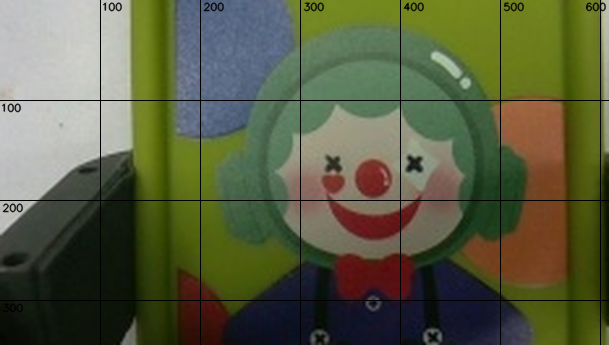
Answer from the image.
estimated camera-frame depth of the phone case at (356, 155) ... 80 mm
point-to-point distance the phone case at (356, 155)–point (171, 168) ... 27 mm
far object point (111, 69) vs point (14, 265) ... Point (111, 69)
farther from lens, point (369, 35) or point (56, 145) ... Point (56, 145)
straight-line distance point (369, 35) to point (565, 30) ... 28 mm
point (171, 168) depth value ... 83 mm
